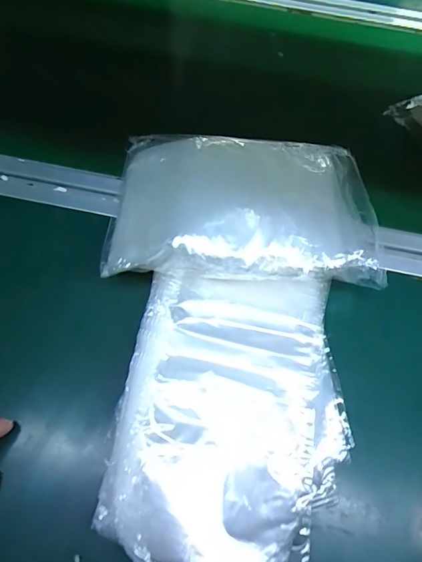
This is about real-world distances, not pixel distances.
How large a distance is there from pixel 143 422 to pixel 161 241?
118mm

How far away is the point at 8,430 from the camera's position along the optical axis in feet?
0.77

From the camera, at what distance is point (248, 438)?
23.6 cm

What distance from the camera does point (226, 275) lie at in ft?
0.89

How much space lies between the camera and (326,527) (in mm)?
228

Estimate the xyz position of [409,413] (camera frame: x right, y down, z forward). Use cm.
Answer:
(16.3, 10.9, 31.3)

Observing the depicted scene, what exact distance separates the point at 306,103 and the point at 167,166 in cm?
25.9

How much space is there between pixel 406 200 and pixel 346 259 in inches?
5.16

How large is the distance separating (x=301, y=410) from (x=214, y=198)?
0.518 feet

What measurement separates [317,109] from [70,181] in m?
0.31

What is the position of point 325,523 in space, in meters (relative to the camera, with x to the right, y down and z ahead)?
(0.068, 0.144, 0.227)

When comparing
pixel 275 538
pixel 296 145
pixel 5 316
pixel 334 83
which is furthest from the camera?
pixel 334 83

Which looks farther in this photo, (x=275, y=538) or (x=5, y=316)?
(x=5, y=316)

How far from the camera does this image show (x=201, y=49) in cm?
74.6

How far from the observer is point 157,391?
0.790 ft

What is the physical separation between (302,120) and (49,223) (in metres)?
0.33

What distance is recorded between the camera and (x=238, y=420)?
24.0 cm

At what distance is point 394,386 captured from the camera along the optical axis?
0.32 meters

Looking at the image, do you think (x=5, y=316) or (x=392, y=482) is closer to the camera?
(x=392, y=482)

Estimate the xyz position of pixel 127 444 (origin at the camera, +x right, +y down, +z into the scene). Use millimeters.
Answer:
(-48, 94, 219)

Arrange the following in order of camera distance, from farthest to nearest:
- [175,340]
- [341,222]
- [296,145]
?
[296,145] → [341,222] → [175,340]

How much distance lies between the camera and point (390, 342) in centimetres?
31.9

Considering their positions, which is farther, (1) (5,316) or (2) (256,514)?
(1) (5,316)
